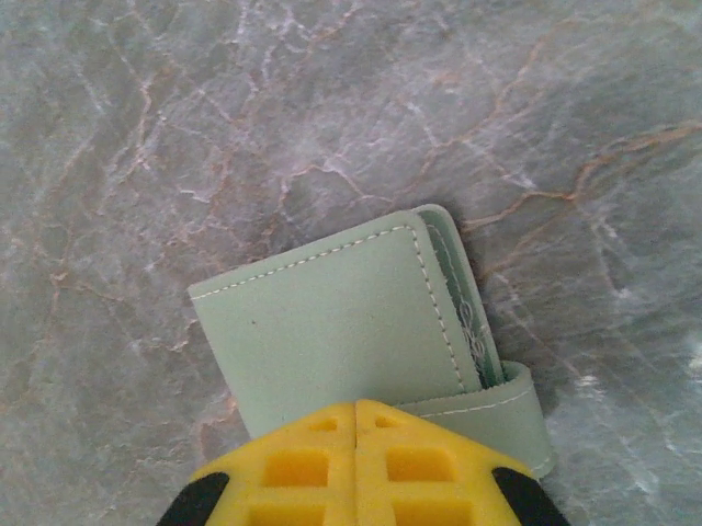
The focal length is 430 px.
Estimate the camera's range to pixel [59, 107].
Roughly 157 mm.
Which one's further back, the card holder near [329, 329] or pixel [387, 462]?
The card holder near [329, 329].
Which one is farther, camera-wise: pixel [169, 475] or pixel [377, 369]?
Pixel [169, 475].
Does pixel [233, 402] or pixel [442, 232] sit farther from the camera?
Pixel [233, 402].
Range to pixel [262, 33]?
Roughly 112 mm.
